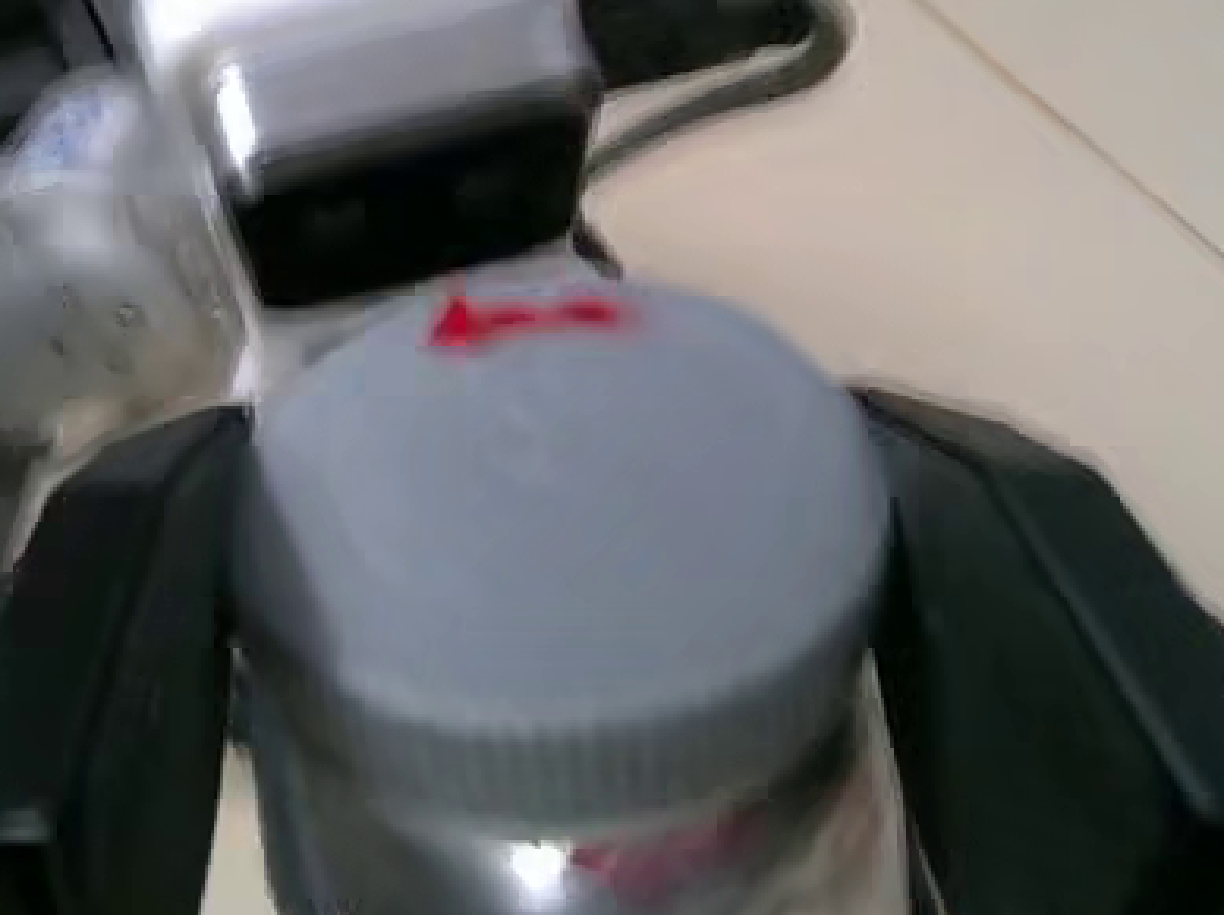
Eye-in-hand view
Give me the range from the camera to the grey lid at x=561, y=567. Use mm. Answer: 81
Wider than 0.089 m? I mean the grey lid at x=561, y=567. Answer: nope
